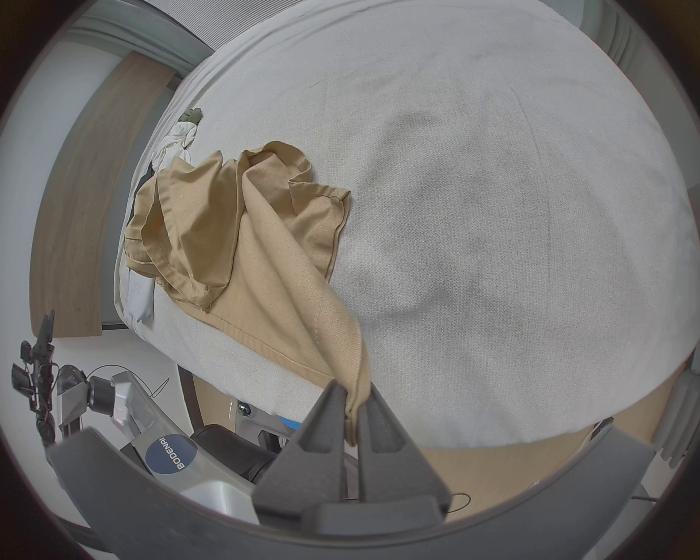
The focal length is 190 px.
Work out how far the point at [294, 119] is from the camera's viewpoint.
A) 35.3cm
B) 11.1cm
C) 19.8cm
C)
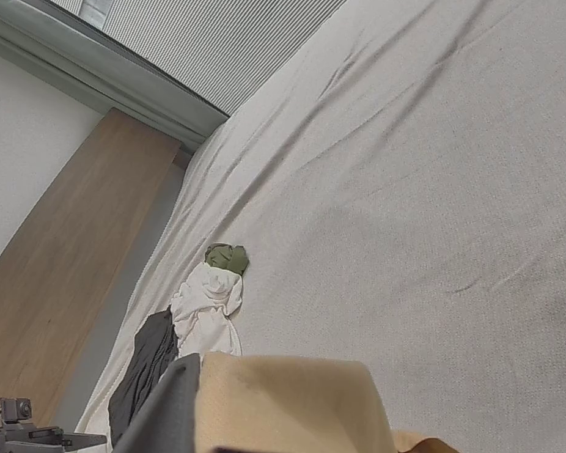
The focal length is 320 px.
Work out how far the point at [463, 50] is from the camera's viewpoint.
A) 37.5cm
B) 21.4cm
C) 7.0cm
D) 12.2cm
A)
